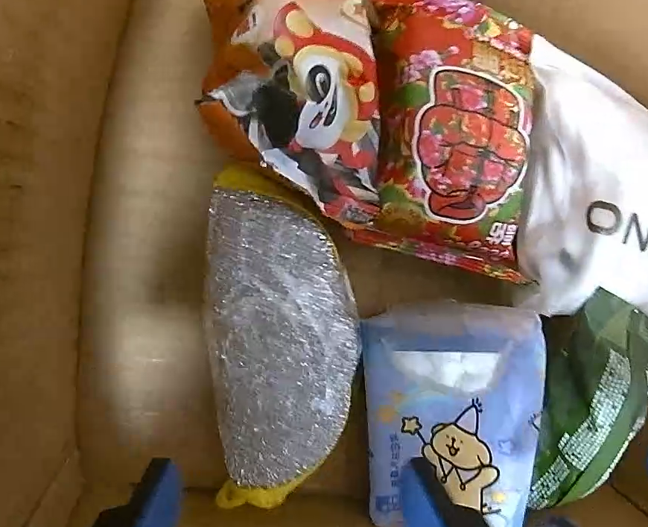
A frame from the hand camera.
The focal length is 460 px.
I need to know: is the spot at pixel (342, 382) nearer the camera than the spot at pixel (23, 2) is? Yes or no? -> No.
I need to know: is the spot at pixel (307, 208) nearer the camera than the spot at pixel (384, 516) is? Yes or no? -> Yes.
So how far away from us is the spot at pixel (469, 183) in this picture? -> 0.164 m.
